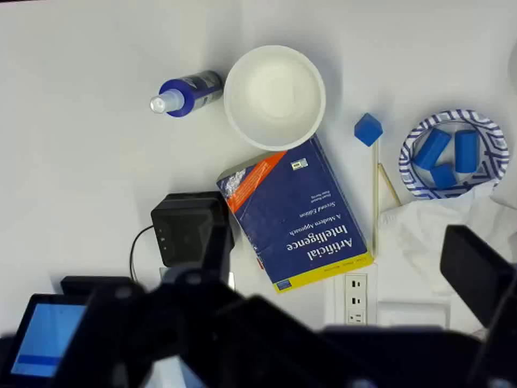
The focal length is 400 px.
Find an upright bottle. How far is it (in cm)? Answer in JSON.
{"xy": [203, 88], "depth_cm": 58.3}
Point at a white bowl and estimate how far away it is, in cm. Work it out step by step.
Pixel: (276, 97)
Edge pixels: (236, 62), (313, 134)
Size in the image = √((313 − 236)² + (134 − 62)²) = 105 px
Real size ≈ 16.1 cm
Distance from the camera = focal length × real size ÷ size in the image = 400 × 16.1 ÷ 105 = 61.3 cm
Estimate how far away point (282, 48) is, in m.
0.553
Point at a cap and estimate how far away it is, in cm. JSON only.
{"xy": [167, 101], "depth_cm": 50.8}
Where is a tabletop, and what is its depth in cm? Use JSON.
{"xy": [75, 151], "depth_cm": 77.0}
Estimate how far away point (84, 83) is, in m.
0.711
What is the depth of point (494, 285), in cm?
12.5
